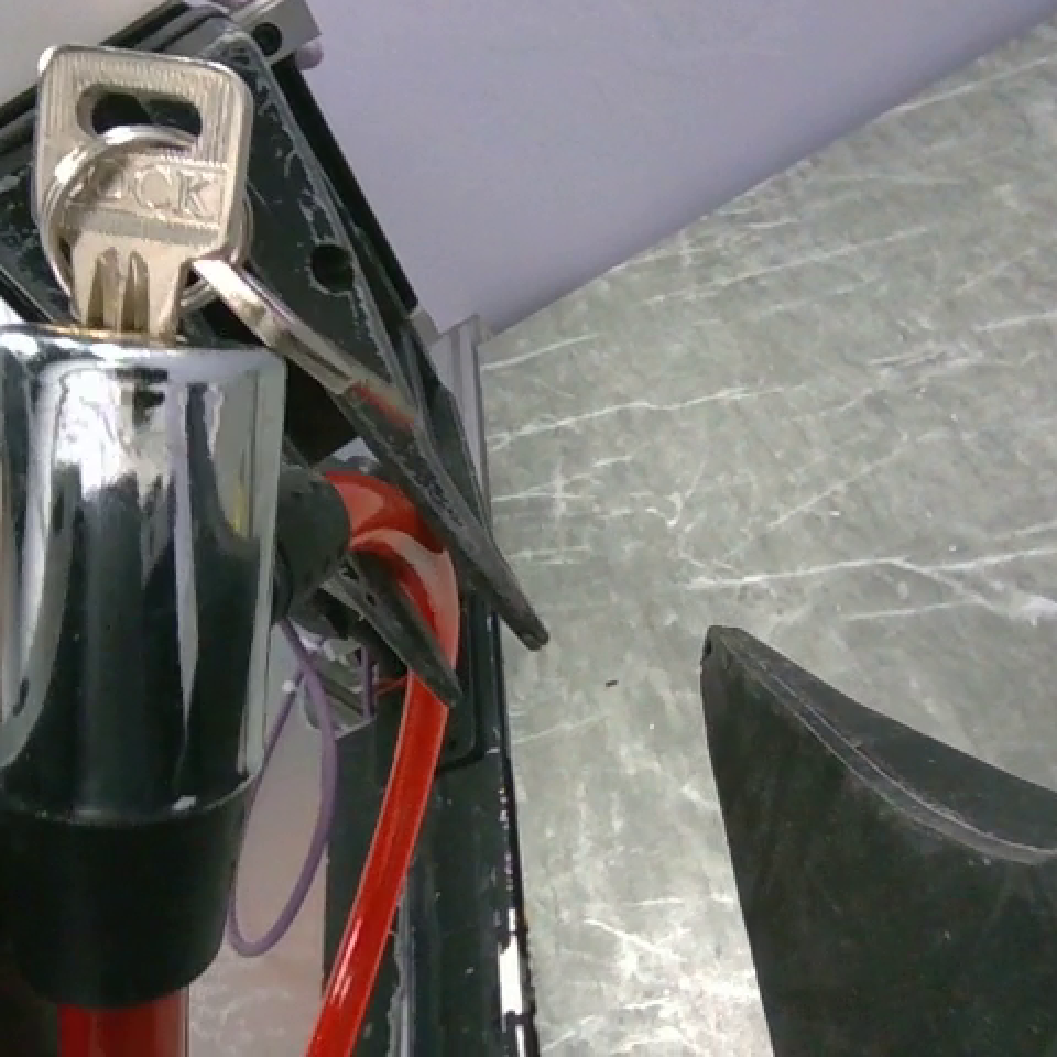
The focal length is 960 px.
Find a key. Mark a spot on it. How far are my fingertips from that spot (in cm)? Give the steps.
Where the fingertips would meet: at (447, 644), depth ≈ 14.9 cm
Key: at (146, 197), depth ≈ 9.6 cm
Forward = object depth - fingertip depth = 9.6 - 14.9 = -5.3 cm
Right of the fingertips ≈ -2.8 cm
Down from the fingertips ≈ -5.2 cm
Distance = √(forward² + right² + down²) = √((-5.3)² + (-2.8)² + (-5.2)²) = 7.9 cm
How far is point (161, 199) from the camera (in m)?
0.096
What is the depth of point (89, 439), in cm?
7.4
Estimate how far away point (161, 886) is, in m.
0.088
